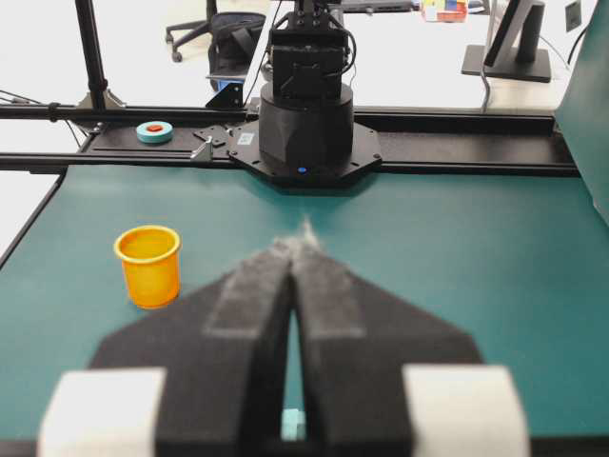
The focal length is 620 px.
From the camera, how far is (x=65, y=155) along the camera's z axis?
84.3cm

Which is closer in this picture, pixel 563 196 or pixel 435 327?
pixel 435 327

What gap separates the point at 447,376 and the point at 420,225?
0.656 m

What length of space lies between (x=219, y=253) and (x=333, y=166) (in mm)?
217

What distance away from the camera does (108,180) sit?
795 mm

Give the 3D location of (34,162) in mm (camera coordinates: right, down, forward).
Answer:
(-357, -100, 836)

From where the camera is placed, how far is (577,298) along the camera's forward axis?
608 mm

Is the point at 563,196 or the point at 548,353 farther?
the point at 563,196

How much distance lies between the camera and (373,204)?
2.503 feet

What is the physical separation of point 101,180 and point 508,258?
19.86 inches

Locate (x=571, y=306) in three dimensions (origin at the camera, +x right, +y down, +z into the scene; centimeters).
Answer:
(26.2, 6.7, 59.7)

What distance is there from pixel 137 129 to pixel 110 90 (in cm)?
14.3

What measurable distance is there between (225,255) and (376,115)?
0.429 m

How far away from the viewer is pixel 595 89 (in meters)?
0.756

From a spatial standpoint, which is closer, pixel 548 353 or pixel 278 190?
pixel 548 353

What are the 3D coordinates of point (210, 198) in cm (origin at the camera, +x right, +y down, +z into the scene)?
(-10.9, -4.6, 76.3)

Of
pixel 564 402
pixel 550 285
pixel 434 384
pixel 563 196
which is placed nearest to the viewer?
pixel 434 384

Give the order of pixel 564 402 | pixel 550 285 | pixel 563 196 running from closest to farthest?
pixel 564 402 → pixel 550 285 → pixel 563 196

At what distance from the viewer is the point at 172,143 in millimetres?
900

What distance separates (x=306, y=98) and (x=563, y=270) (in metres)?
0.353

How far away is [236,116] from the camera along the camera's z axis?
972mm

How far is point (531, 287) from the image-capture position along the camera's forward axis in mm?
622

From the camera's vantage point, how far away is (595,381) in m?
0.510
